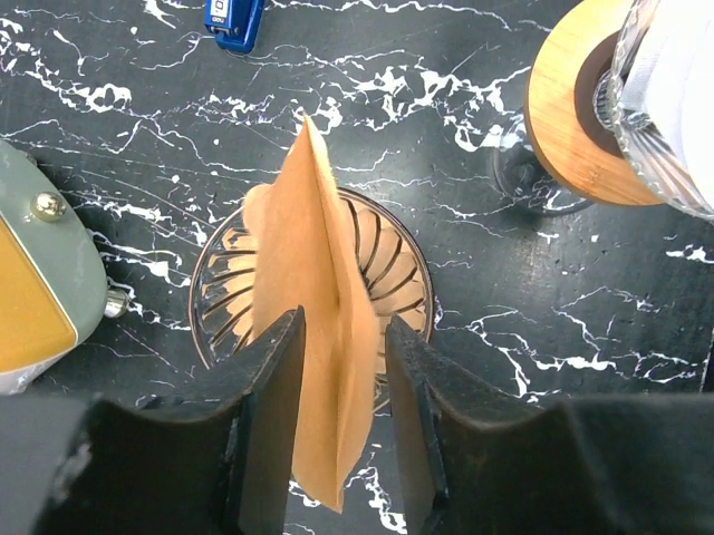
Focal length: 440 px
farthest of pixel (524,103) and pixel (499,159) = Pixel (499,159).
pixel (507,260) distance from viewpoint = 34.3 cm.
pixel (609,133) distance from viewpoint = 19.4 cm.
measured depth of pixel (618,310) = 33.3 cm.
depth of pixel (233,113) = 37.0 cm.
